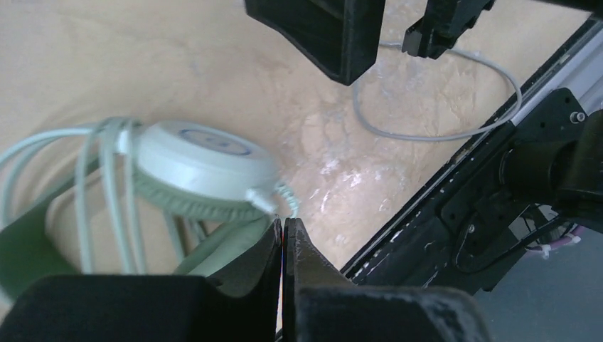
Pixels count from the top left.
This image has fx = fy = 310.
The direct distance between the mint-green headphones at [199, 167] and the point at [398, 46] works out to 9 inches.
Between the point at [398, 46] and the mint-green headphones at [199, 167], the one lying at greater depth is the point at [398, 46].
From the lens, the point at [296, 263] is about 4 inches away.
Measured from the camera, the closer of the point at [452, 242] and the point at [72, 187] is the point at [72, 187].
